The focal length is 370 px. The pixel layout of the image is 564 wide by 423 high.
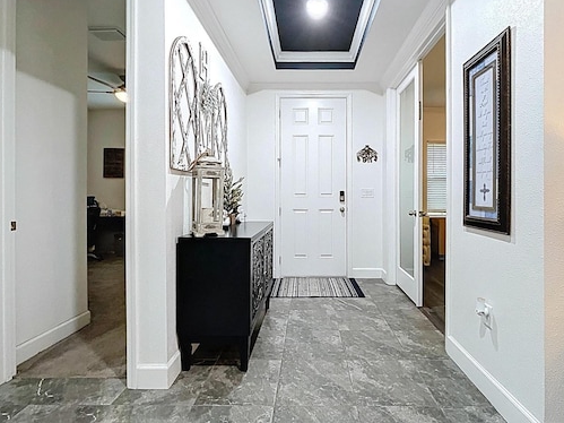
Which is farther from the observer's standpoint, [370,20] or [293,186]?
[293,186]

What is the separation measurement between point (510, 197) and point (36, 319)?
120 inches

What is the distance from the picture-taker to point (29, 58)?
2593 mm

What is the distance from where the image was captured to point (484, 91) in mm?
1848

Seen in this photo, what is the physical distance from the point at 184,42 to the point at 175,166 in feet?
2.68

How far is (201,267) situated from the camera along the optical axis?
2.32 metres

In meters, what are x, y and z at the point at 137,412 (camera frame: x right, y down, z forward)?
(-0.71, 0.99, 1.95)

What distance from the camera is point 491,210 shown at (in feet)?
5.95

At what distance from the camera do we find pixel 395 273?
13.9 ft

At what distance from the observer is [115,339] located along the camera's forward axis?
2901mm

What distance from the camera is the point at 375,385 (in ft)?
6.89

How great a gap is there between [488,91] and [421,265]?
200 cm

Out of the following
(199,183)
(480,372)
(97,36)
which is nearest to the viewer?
(480,372)

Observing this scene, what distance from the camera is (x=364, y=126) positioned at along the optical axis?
4.54 m

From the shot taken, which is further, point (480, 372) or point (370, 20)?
point (370, 20)

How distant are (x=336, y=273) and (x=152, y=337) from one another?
2925 mm

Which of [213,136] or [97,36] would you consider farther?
[97,36]

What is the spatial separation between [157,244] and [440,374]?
6.00 feet

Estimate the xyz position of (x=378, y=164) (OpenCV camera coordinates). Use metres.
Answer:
(1.23, -0.60, 4.55)

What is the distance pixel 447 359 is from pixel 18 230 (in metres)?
2.93

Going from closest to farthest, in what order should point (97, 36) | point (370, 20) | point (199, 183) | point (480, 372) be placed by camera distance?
point (480, 372) → point (199, 183) → point (370, 20) → point (97, 36)

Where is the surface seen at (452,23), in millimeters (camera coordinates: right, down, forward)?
(1124, -1240, 2252)

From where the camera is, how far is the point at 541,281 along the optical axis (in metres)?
1.45
